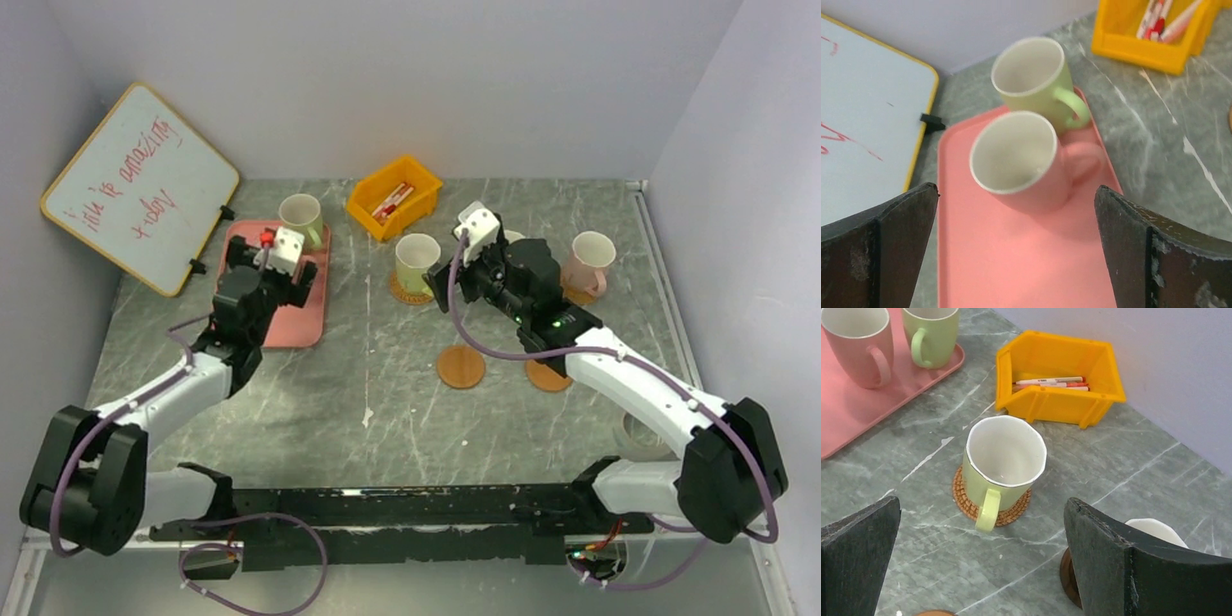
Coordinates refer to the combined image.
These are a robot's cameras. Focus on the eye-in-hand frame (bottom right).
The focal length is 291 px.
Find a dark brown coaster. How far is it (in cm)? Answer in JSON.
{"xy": [1067, 575], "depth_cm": 35.4}
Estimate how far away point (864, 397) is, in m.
0.43
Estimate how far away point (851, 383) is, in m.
0.44
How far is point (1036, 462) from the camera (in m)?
0.31
